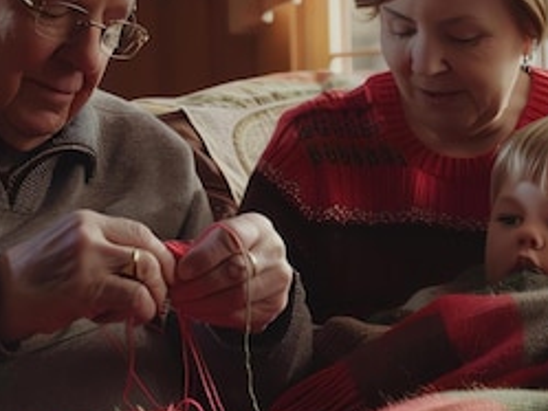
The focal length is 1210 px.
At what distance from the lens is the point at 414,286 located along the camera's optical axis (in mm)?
1535

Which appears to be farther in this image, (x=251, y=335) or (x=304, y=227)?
(x=304, y=227)

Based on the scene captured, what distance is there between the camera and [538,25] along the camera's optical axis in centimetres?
148

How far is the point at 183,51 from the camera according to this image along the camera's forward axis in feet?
12.8

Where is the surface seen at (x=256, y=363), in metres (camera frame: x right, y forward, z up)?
(-0.02, 1.29, -0.17)

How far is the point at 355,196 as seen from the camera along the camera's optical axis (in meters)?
1.54

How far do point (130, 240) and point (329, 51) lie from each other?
251cm

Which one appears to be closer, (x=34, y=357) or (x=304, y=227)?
(x=34, y=357)

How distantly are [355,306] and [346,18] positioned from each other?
2.11 m

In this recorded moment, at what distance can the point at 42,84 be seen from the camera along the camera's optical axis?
1.29 metres

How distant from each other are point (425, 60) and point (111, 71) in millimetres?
2702

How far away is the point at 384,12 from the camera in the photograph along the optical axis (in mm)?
1503

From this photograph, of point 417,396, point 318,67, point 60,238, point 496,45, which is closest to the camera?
point 60,238

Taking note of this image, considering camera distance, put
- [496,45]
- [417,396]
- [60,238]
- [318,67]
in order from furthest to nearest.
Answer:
[318,67]
[496,45]
[417,396]
[60,238]

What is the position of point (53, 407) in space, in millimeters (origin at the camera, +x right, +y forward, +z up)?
(-219, 1210, -201)

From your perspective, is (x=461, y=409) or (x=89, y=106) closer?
(x=461, y=409)

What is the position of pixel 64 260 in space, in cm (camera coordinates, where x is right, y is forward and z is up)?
(-17, 101, -5)

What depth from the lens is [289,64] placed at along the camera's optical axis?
11.6 ft

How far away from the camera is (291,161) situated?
1545 mm

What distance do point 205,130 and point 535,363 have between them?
737 millimetres

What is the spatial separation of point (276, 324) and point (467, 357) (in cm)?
20

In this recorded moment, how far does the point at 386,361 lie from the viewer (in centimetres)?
128

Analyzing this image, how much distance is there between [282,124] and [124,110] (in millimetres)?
235
